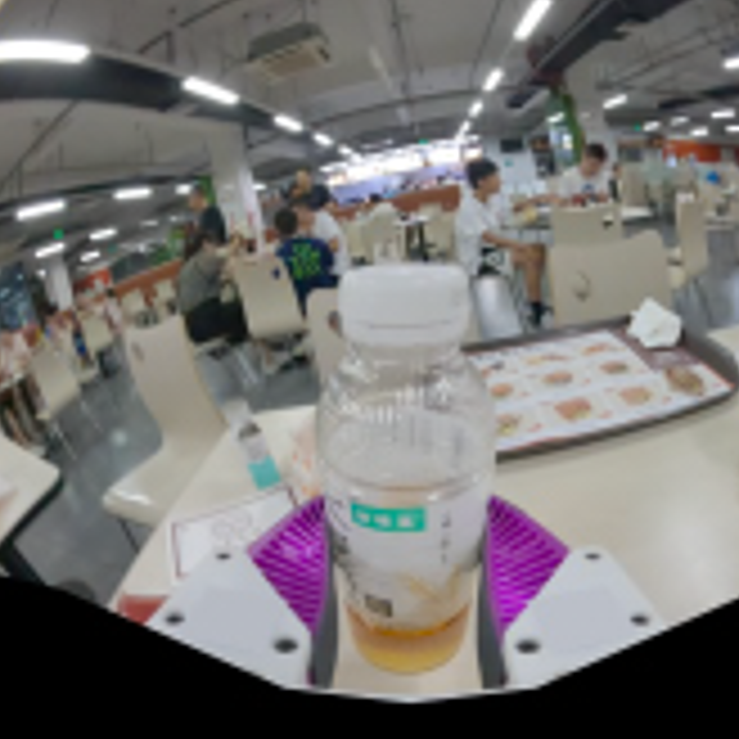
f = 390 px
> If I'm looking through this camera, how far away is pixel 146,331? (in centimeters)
Somewhere near 110.5 centimeters.
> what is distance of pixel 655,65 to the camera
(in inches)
Around 147.4 inches.
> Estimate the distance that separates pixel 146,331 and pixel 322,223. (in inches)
89.9 inches or so.
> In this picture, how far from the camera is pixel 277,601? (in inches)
3.2 inches or so.
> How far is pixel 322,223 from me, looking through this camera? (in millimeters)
Somewhere near 3090 millimeters.
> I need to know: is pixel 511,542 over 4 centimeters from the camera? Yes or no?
Yes
